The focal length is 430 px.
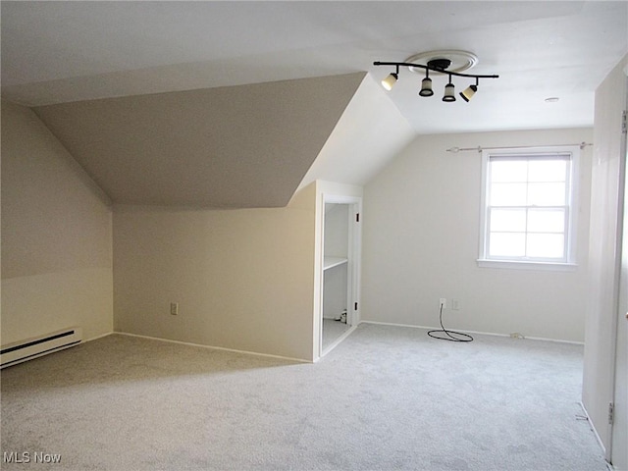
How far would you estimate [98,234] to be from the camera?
14.7 ft

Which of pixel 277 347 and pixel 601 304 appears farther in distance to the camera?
pixel 277 347

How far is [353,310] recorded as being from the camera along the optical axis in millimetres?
4922

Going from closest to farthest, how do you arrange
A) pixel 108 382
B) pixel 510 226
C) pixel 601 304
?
1. pixel 601 304
2. pixel 108 382
3. pixel 510 226

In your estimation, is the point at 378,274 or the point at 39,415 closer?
the point at 39,415

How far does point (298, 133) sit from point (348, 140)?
0.50 m

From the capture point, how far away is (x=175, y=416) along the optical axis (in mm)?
2768

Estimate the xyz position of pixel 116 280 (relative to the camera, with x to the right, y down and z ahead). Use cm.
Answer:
(-212, 48, 462)

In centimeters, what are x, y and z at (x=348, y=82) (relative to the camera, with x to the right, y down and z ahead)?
(22, -98, 276)

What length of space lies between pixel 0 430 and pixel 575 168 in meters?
5.18

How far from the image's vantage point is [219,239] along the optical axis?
414 centimetres

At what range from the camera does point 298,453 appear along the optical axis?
2359 mm

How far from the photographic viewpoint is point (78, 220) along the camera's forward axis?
4246 mm

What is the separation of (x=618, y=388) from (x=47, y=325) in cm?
436

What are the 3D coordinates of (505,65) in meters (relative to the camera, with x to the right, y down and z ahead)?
(1.14, -1.01, 2.55)

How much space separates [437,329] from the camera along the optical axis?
15.9ft

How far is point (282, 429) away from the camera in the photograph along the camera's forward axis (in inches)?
103

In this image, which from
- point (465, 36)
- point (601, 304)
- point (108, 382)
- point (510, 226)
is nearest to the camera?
point (465, 36)

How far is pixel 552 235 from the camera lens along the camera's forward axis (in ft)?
14.8

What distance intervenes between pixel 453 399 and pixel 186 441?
5.93ft

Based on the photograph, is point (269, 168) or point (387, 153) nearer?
point (269, 168)

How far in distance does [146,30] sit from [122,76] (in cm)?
83

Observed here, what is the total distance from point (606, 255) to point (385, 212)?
2719mm
